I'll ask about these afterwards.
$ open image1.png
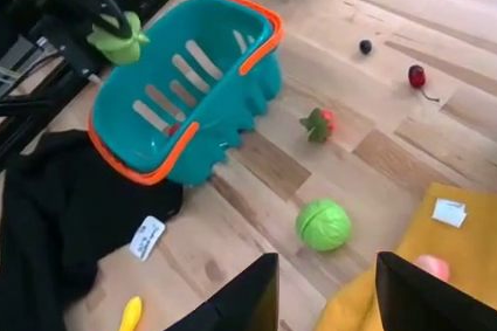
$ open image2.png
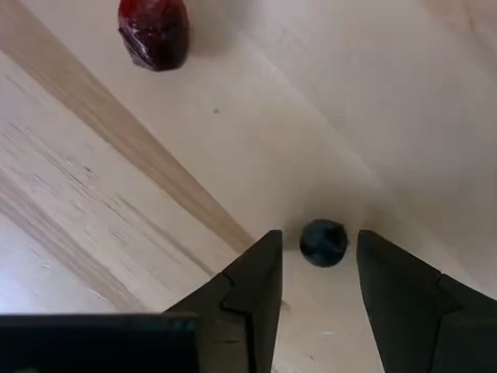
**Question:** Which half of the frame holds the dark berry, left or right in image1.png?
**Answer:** right

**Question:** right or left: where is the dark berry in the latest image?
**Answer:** right

